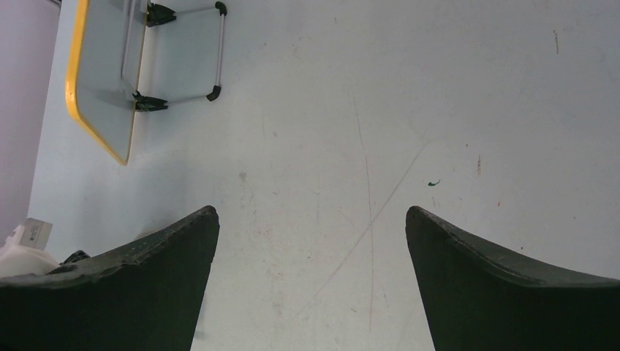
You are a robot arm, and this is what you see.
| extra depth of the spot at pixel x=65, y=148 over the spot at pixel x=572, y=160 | 30.4cm |
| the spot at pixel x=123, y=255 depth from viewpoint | 8.9cm |
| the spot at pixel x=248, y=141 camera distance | 42.6cm |
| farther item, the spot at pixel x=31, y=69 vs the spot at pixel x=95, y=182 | the spot at pixel x=31, y=69 |
